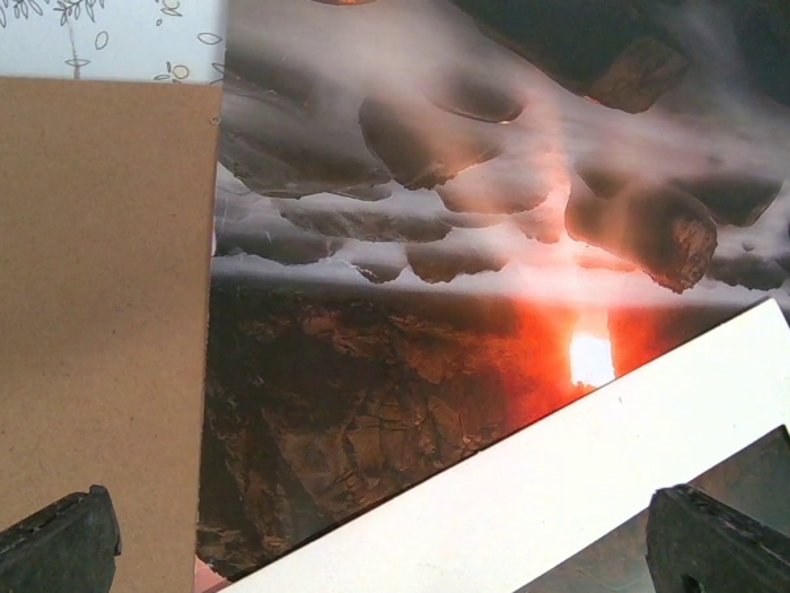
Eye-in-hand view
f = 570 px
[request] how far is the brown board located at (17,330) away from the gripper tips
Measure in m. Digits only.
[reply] 0.146
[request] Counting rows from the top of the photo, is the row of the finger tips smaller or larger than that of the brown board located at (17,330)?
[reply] larger
